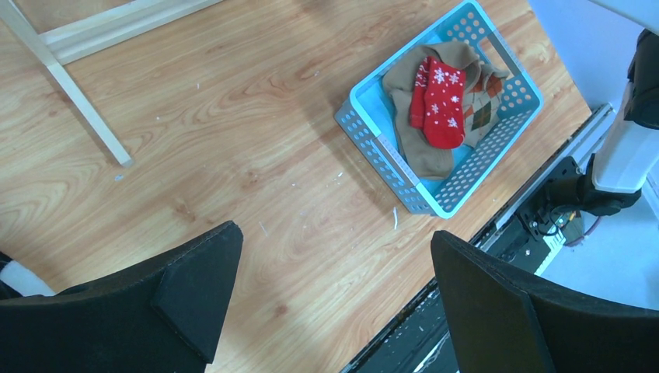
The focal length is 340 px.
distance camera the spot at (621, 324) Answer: 49 mm
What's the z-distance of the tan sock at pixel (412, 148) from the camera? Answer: 506 mm
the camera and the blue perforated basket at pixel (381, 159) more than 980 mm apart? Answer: No
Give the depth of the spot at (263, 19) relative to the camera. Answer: 471 mm
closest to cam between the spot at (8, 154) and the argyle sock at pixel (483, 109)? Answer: The spot at (8, 154)
